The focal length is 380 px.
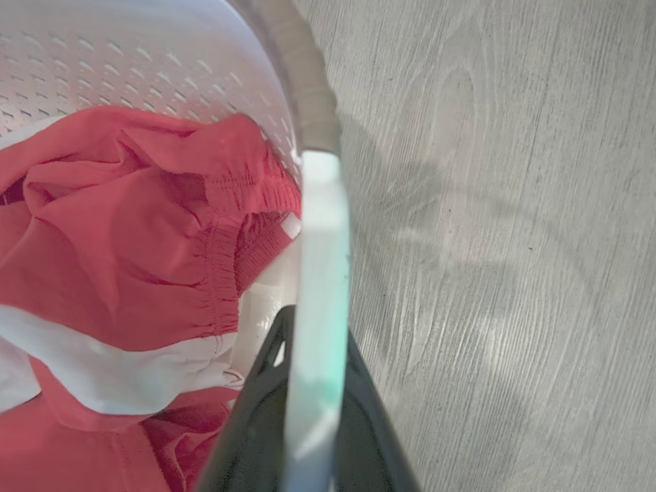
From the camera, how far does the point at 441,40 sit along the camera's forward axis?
1.068 ft

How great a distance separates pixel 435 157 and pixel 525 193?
0.264ft

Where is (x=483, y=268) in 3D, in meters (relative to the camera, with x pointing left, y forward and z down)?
(-0.131, 0.328, 0.019)

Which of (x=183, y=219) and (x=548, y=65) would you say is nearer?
(x=183, y=219)

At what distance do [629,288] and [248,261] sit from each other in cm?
32.1

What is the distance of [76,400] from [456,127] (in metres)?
0.321

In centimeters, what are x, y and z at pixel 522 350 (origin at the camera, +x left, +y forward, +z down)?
(-16.5, 32.8, 8.9)

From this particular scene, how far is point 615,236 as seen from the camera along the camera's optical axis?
0.323 m

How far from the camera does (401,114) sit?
0.328 metres

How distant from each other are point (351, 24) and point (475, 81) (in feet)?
0.380

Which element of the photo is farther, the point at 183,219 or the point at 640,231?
the point at 640,231

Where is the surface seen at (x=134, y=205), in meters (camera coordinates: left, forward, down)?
(0.087, 0.165, -0.018)

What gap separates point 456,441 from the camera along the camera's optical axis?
327mm

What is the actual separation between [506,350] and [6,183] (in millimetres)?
366

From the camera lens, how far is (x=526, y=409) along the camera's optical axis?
0.328 m

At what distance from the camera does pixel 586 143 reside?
1.057ft

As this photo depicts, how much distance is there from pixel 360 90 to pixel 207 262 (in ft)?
0.734

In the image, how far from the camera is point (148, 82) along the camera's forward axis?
15.9 centimetres

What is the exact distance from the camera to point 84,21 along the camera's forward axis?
0.439 feet

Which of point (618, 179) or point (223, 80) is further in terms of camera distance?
point (618, 179)

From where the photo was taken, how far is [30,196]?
0.546 feet
